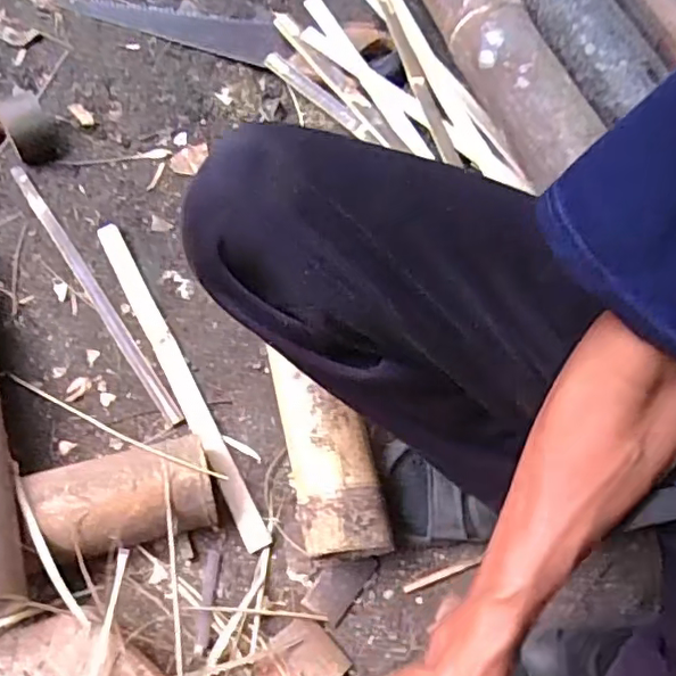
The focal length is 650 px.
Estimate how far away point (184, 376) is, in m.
0.656
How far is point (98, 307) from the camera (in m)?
0.709
